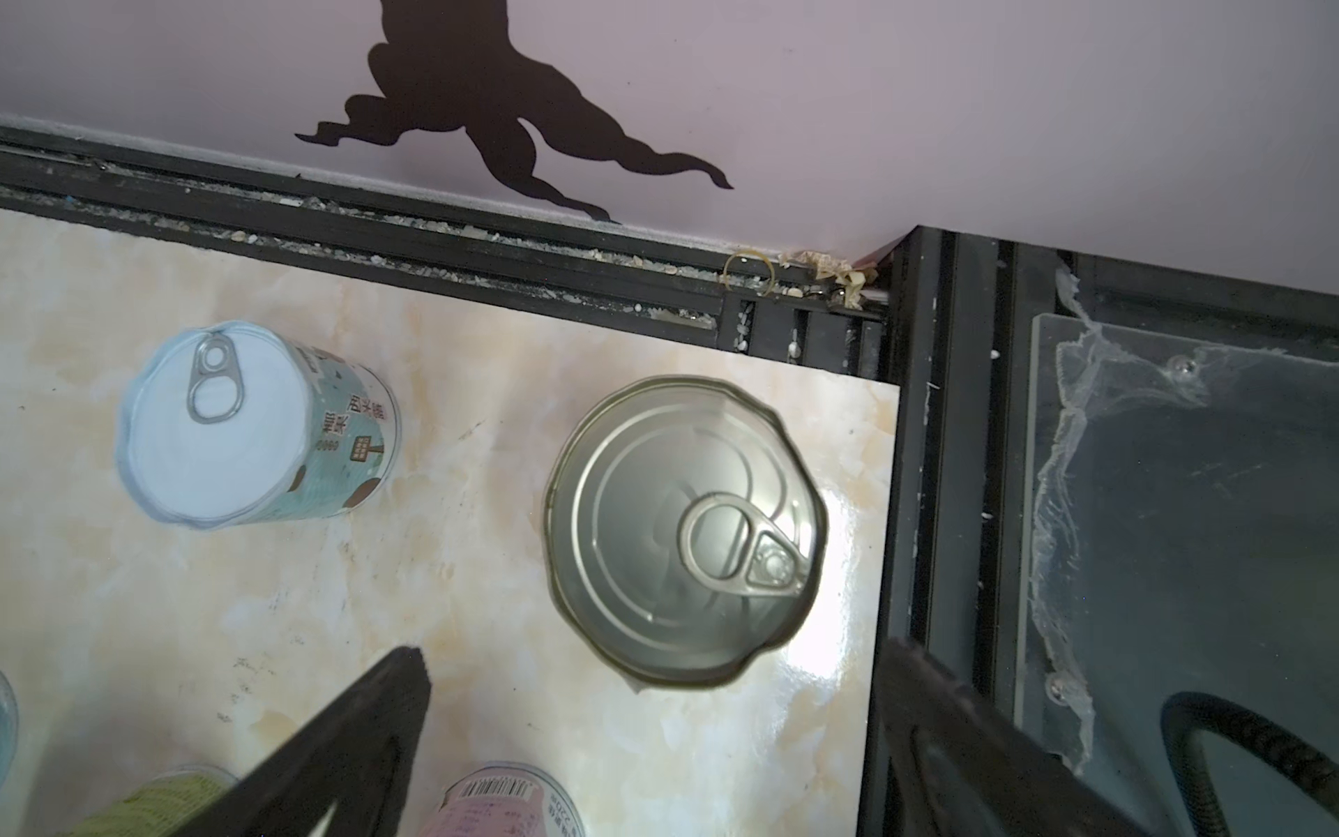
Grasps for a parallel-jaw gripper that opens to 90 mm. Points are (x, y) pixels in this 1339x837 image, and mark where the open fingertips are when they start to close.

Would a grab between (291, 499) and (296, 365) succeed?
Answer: No

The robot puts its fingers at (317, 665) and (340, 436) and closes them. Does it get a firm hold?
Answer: No

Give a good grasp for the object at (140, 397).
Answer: [[250, 543], [305, 326]]

